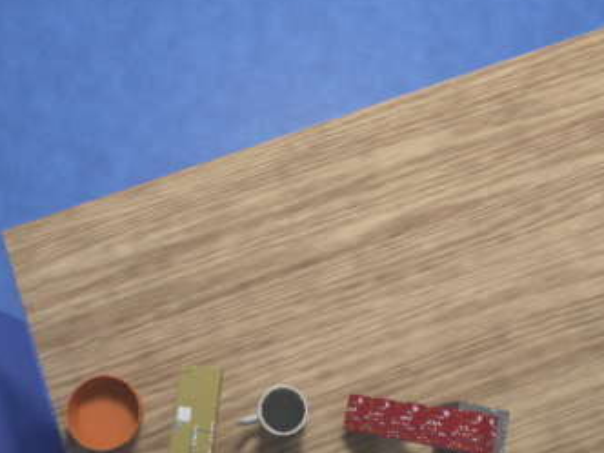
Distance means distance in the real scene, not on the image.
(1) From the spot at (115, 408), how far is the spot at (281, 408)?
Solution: 26cm.
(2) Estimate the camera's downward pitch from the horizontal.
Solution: 75 deg.
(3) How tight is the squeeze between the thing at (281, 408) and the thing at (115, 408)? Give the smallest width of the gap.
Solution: 15cm.
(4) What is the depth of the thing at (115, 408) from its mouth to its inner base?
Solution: 4cm.
